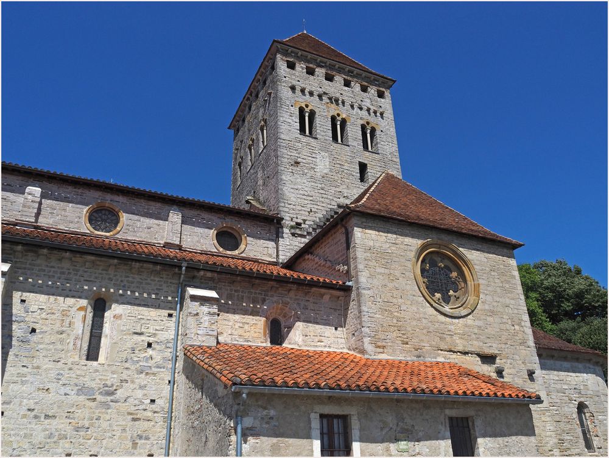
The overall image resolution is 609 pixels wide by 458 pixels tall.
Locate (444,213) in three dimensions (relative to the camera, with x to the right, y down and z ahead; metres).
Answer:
(4.72, -0.53, 16.17)

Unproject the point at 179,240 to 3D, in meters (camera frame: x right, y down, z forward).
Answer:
(-4.06, 0.38, 15.60)

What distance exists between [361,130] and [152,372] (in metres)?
15.2

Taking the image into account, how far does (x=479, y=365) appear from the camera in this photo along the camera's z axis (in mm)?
13000

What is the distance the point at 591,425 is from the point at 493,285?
535cm

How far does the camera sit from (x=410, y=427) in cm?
971

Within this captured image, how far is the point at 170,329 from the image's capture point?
11469 mm

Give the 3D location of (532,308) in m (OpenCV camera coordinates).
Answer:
(13.76, 4.81, 29.02)

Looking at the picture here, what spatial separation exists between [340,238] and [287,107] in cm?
909

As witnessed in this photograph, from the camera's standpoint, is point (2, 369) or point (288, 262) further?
point (288, 262)

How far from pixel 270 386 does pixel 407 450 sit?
3.20m

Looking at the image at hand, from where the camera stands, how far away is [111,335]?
429 inches

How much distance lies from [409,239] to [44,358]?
9.72 meters

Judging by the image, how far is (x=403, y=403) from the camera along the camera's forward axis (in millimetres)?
9859

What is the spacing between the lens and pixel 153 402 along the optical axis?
10.7 m

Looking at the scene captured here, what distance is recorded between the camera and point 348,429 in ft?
30.5

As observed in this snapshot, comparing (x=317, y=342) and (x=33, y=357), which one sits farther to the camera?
(x=317, y=342)

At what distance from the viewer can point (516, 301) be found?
14594 mm

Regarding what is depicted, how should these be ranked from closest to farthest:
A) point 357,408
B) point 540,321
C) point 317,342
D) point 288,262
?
1. point 357,408
2. point 317,342
3. point 288,262
4. point 540,321

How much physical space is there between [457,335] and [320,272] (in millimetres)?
4342

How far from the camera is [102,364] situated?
418 inches

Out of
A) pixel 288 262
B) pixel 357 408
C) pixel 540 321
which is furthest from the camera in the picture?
pixel 540 321

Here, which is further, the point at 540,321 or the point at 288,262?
the point at 540,321
